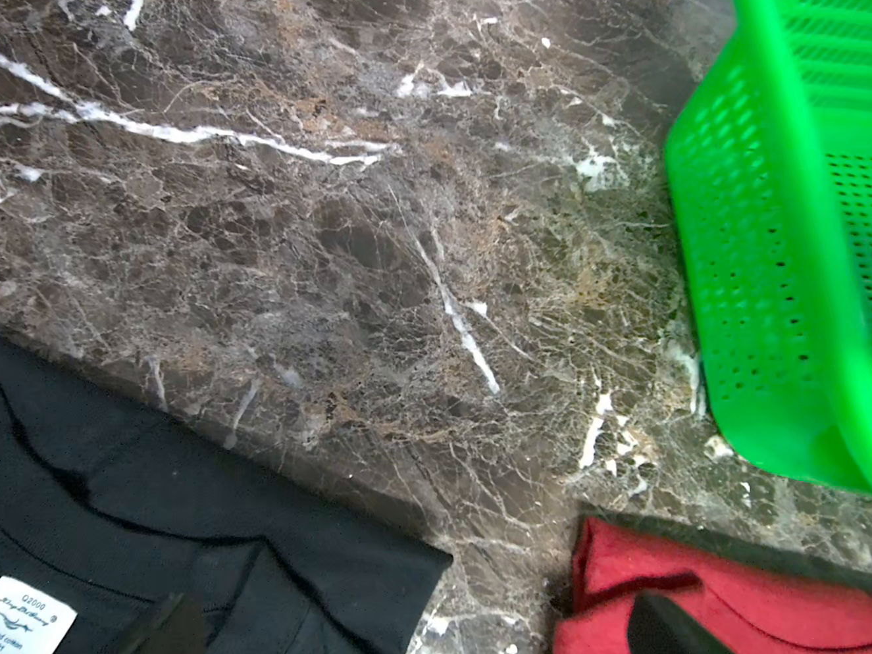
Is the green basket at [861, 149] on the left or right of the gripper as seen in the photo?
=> right
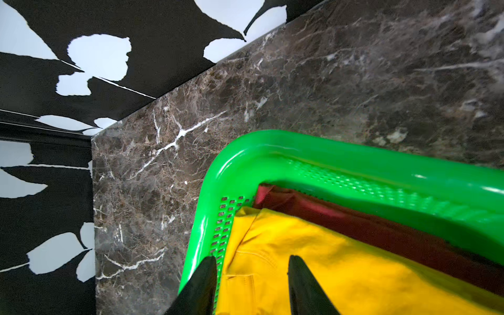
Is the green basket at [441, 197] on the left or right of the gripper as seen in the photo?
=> right
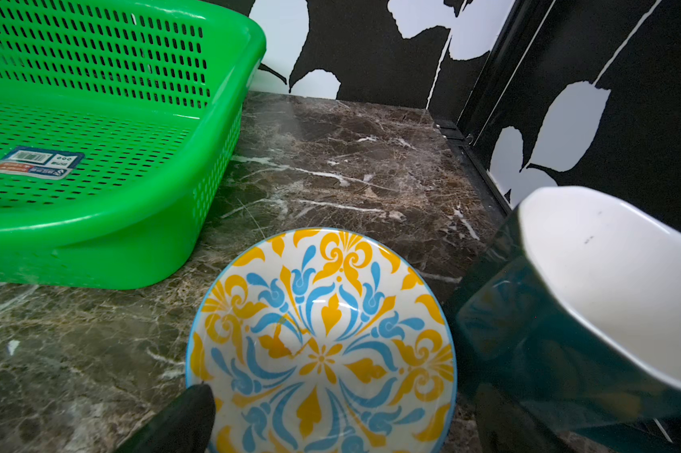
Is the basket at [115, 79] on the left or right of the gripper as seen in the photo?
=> left
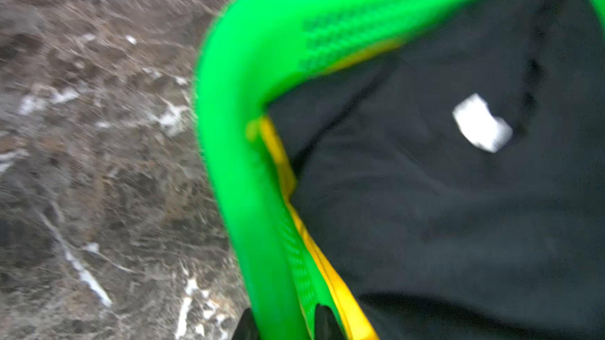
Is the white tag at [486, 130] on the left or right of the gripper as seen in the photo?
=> right
